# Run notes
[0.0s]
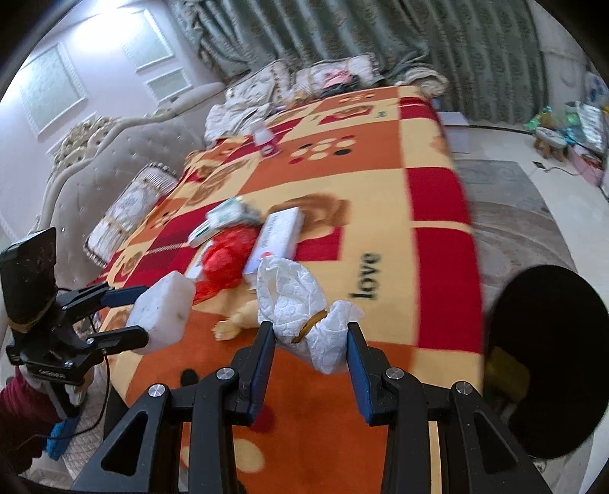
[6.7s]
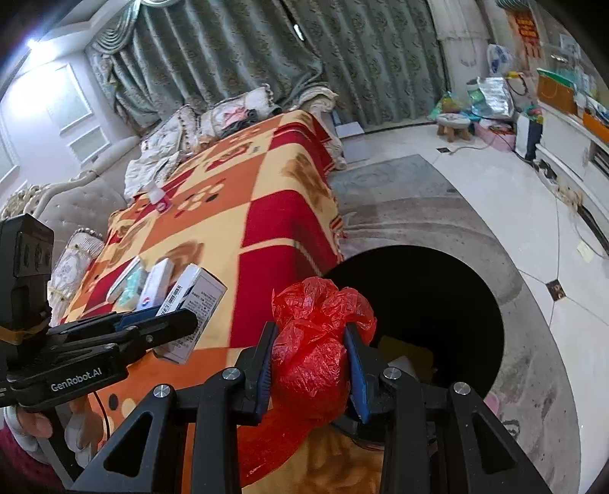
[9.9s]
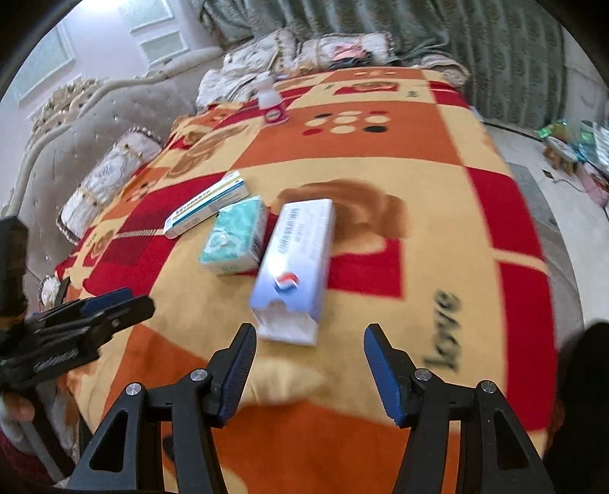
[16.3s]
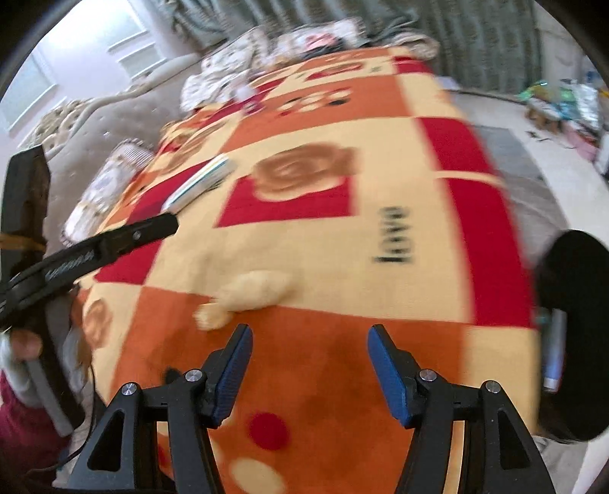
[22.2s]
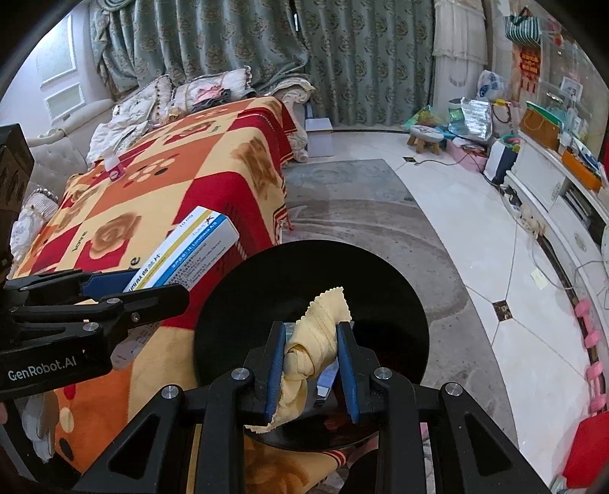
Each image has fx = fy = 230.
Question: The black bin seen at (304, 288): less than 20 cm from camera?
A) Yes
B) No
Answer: B

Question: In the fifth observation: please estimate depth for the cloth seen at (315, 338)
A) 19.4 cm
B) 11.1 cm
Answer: B

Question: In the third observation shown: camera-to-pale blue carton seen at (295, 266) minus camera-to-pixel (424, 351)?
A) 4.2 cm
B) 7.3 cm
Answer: A

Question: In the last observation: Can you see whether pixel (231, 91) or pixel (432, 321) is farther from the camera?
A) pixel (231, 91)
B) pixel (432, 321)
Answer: A

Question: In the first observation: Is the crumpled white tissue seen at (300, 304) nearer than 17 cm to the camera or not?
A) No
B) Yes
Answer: B

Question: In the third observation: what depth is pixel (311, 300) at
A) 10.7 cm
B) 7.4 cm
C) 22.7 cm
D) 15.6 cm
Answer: D

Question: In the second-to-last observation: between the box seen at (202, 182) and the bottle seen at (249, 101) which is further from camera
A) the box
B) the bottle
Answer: B

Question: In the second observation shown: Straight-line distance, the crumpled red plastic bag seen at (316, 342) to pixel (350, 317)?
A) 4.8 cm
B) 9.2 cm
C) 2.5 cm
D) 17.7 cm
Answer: C

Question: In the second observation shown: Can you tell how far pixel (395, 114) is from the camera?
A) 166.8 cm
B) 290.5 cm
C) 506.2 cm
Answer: A

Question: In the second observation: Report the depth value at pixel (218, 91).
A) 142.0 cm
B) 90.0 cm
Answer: A

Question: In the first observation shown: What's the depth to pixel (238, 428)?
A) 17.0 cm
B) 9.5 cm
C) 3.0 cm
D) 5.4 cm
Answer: A

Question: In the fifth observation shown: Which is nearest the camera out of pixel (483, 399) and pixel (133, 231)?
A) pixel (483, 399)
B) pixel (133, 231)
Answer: B

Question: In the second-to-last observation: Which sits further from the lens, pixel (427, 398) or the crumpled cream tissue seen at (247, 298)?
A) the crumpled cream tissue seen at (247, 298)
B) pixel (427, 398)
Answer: A

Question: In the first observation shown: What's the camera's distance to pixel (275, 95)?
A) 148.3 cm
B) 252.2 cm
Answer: A

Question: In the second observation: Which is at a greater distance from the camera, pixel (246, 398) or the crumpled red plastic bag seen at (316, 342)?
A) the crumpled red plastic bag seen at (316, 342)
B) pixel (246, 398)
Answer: A

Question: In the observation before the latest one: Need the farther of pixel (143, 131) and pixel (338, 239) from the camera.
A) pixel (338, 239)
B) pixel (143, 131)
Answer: B

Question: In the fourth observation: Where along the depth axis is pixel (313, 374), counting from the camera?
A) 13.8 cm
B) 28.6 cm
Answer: A

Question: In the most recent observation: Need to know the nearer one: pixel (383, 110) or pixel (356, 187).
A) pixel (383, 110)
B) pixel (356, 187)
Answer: B

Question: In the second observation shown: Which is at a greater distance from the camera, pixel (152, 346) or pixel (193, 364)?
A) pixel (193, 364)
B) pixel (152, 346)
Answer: A

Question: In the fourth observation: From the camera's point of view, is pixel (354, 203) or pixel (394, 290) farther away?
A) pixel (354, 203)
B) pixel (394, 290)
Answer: A

